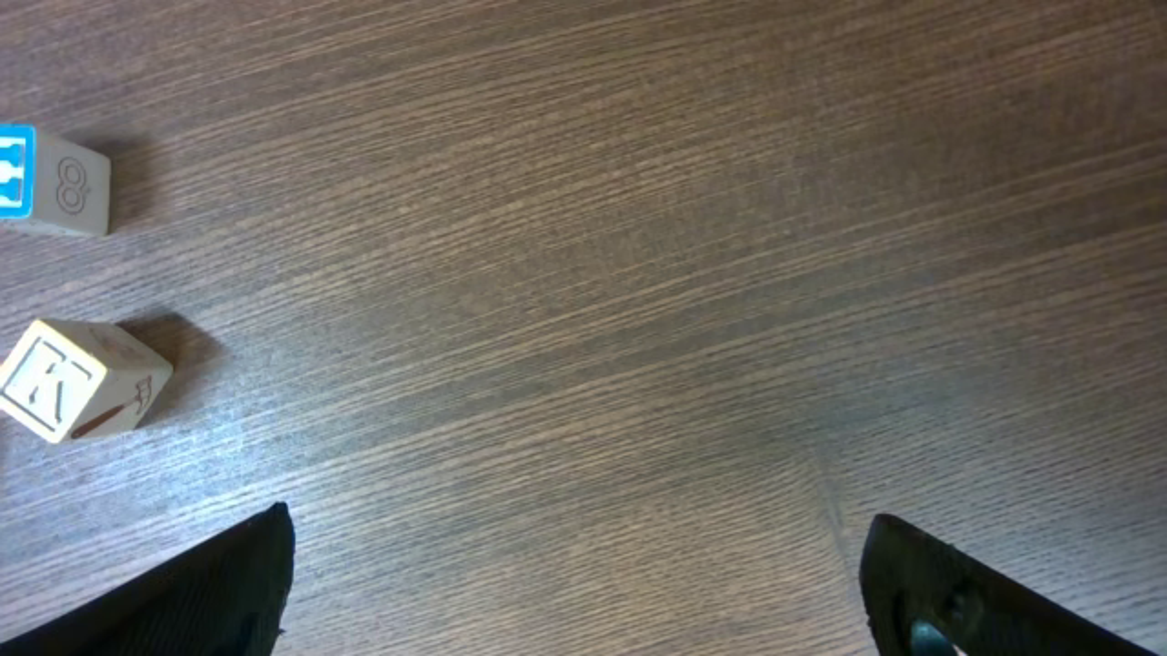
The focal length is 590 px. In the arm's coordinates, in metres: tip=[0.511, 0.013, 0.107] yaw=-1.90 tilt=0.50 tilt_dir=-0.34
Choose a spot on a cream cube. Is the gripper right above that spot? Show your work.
Cream cube: pixel (82, 374)
Going straight down, the gripper lands at: (577, 447)
Gap right in the image ≈ -0.157 m
Gap up in the image ≈ 0.026 m
Image right, in the arm's axes = (cos(yaw), sin(yaw)) = (cos(-1.90), sin(-1.90)) = (-0.323, -0.946)
Image up, in the arm's axes = (-sin(yaw), cos(yaw)) = (0.946, -0.323)
Move = gap right * image right + gap up * image up = -0.157 * (-0.323, -0.946) + 0.026 * (0.946, -0.323) = (0.075, 0.140) m
New position = tip + move = (0.511, 0.013) + (0.075, 0.140) = (0.586, 0.153) m
Length of the move = sqrt(0.075^2 + 0.140^2) = 0.159 m
Lined up (within 0.02 m)? 0.159 >= 0.02, so no
